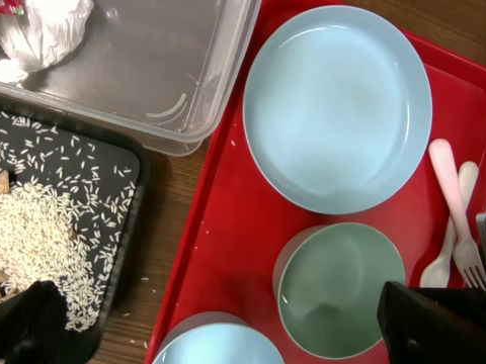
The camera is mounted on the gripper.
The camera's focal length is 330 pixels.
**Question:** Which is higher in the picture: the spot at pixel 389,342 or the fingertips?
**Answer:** The fingertips

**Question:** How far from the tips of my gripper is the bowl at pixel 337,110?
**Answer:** 26.4 cm

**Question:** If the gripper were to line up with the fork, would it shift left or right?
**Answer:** Right

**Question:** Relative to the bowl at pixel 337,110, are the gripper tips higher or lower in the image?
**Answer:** Lower

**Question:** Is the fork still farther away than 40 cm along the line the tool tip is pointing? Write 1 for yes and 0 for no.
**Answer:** 0

